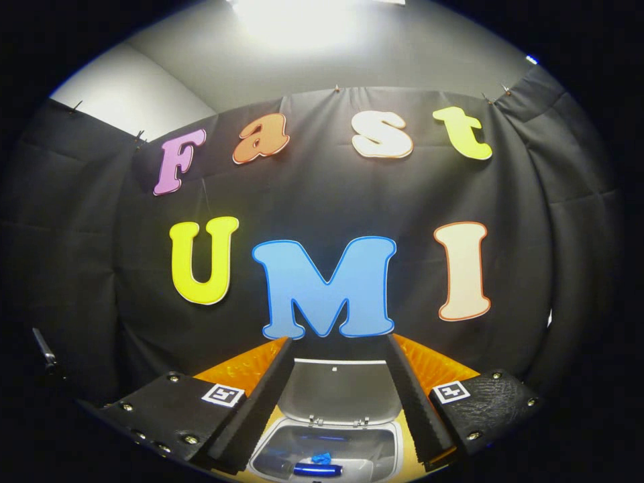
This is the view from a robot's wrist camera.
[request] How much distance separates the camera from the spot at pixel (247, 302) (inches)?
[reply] 20.6 in
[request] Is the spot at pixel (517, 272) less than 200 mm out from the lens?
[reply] no
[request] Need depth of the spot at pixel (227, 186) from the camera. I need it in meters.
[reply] 0.591 m
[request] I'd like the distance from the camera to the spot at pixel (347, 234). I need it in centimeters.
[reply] 51.2 cm
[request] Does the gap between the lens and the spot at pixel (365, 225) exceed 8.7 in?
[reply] yes
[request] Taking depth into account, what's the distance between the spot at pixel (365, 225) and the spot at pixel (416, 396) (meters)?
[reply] 0.471 m
